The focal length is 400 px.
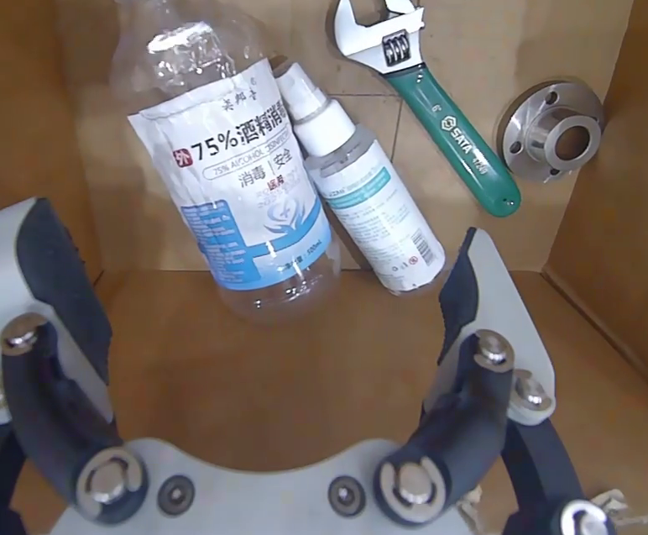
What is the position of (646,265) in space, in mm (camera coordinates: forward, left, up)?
(208, -154, 1)

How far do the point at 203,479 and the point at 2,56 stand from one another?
0.169m

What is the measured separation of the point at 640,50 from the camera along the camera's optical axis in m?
0.195

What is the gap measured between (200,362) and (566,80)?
23.2 centimetres

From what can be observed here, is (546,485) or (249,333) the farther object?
(249,333)

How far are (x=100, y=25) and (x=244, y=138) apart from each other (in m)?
0.100

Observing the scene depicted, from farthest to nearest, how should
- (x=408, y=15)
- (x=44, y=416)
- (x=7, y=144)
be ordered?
(x=408, y=15) → (x=7, y=144) → (x=44, y=416)

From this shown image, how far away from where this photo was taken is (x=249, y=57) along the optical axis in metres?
0.145

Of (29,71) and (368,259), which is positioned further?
(368,259)

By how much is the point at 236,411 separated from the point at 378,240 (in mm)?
105

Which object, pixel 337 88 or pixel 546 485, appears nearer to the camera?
pixel 546 485

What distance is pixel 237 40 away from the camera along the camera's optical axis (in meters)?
0.142

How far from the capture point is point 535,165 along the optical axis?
0.749 feet

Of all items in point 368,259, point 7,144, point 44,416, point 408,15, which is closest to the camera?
point 44,416

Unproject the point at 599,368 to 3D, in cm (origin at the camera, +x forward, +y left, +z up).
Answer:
(21.6, -13.4, -4.9)

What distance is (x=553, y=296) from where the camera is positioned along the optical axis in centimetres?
26.1

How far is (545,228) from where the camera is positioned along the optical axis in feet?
0.853

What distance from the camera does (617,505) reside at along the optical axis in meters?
0.159

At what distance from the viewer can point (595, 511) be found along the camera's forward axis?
0.074 m

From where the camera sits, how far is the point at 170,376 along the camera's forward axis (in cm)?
17.8

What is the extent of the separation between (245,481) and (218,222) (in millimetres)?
119

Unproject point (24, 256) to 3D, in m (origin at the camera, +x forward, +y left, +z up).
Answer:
(0.083, 0.068, 0.002)

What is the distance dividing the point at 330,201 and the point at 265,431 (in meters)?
0.106
